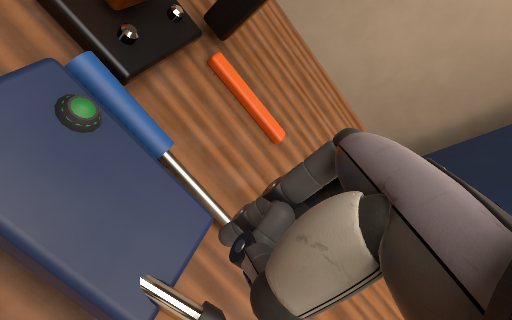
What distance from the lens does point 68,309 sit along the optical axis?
239 mm

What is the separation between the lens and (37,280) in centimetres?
23.2

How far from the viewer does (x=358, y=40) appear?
7.621 ft

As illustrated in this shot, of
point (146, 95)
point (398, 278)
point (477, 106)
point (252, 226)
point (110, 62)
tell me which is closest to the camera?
point (398, 278)

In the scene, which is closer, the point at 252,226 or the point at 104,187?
the point at 252,226

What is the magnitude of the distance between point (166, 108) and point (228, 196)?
5.52 inches

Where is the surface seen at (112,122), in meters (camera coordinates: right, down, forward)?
(-0.122, -0.032, 0.256)

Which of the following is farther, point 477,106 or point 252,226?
point 477,106

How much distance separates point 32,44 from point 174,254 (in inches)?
9.79

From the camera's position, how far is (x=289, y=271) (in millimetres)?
83

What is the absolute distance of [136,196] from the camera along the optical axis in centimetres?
24.6

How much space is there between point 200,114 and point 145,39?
116 millimetres

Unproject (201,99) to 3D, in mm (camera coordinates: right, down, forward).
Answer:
(-79, -88, 438)

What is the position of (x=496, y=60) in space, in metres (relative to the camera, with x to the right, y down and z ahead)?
(1.673, -0.692, 2.095)

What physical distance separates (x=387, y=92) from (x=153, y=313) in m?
2.624

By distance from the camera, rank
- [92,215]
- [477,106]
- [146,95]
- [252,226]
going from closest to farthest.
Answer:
1. [252,226]
2. [92,215]
3. [146,95]
4. [477,106]

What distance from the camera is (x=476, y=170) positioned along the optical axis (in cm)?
184.2

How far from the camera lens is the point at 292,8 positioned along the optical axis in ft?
7.709

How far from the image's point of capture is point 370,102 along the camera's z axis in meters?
2.579

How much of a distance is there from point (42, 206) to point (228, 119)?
0.981 ft

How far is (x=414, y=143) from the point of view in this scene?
8.732ft

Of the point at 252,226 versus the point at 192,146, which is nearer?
the point at 252,226

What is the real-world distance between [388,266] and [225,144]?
1.253ft
